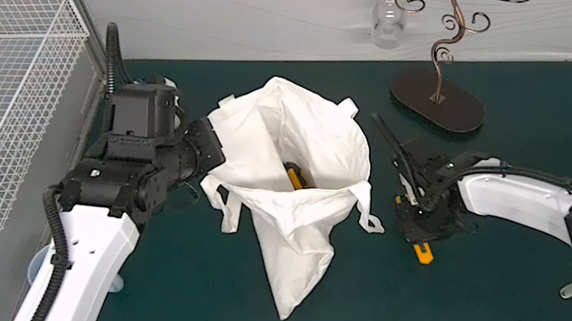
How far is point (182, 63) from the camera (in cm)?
130.6
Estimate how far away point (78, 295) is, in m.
0.45
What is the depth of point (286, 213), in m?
0.70
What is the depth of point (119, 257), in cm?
49.7
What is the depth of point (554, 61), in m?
1.27
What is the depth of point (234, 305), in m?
0.86
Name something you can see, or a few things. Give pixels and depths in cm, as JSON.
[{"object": "clear glass bottle", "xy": [389, 21], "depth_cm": 101.6}, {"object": "bronze scroll hanger stand", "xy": [418, 92], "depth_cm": 116.2}]
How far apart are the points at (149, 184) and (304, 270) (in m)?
0.39
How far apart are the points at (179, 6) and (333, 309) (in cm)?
67.2
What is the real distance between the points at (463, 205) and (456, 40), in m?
0.40
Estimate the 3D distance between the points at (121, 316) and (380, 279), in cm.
43.1
